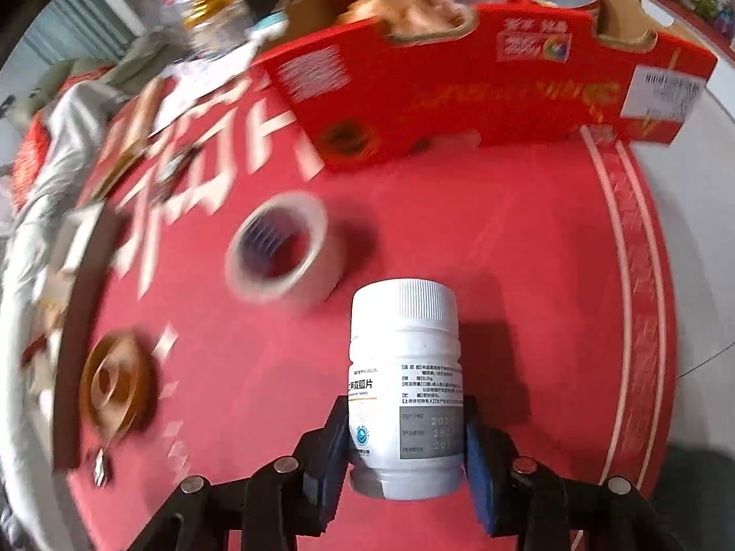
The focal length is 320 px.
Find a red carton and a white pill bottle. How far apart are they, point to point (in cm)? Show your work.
Red carton: pixel (525, 59), depth: about 11.3 cm
White pill bottle: pixel (404, 378), depth: about 9.4 cm
Offset across the image: about 16.2 cm
Depth offset = 11.3 - 9.4 = 1.9 cm
Distance = sqrt(offset across the image^2 + depth offset^2) = sqrt(16.2^2 + 1.9^2) = 16.3 cm
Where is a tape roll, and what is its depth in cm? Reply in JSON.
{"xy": [291, 216], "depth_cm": 15.1}
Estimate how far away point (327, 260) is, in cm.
14.1
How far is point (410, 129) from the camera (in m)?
0.151
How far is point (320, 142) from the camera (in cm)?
14.9
